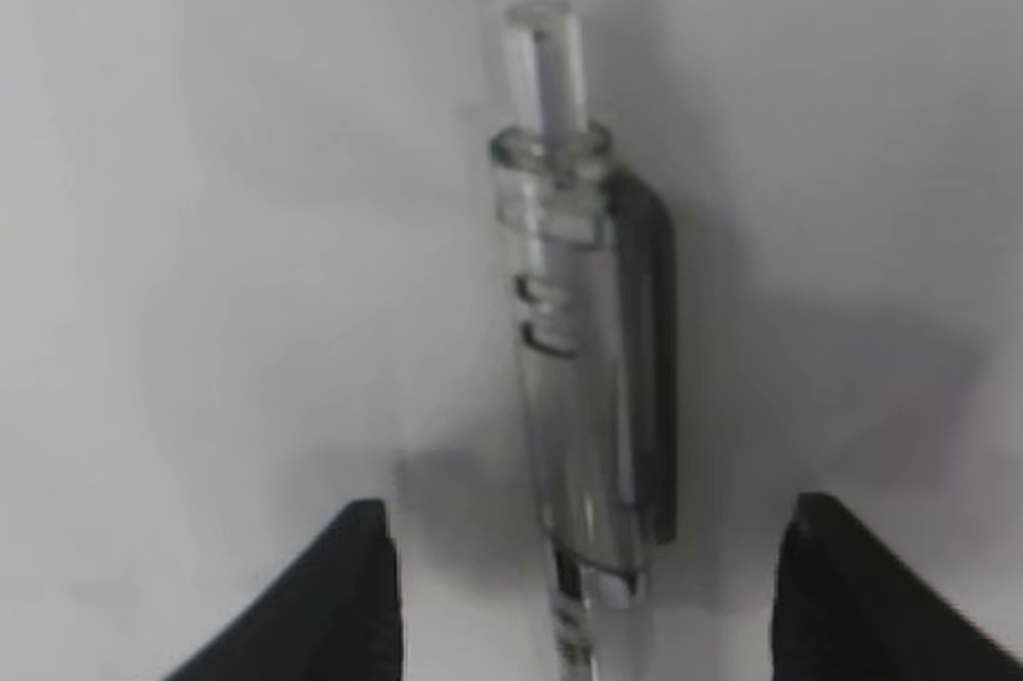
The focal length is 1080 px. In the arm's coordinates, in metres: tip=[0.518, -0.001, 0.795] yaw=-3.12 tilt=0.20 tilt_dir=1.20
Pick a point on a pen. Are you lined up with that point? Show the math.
Pen: at (594, 543)
Going straight down, the gripper lands at: (582, 529)
Error right in the image ≈ 0.002 m
Error up in the image ≈ 0.006 m
Image right, in the arm's axes = (cos(yaw), sin(yaw)) = (cos(-3.12), sin(-3.12)) = (-1.000, -0.022)
Image up, in the arm's axes = (-sin(yaw), cos(yaw)) = (0.022, -1.000)
Move = error right × image right + error up × image up = 0.002 × (-1.000, -0.022) + 0.006 × (0.022, -1.000) = (-0.002, -0.006) m
New position = tip + move = (0.518, -0.001) + (-0.002, -0.006) = (0.516, -0.007) m
Distance to move = √((-0.002)² + (-0.006)²) = 0.006 m
Lined up (within 0.02 m)? 0.006 < 0.02, so yes
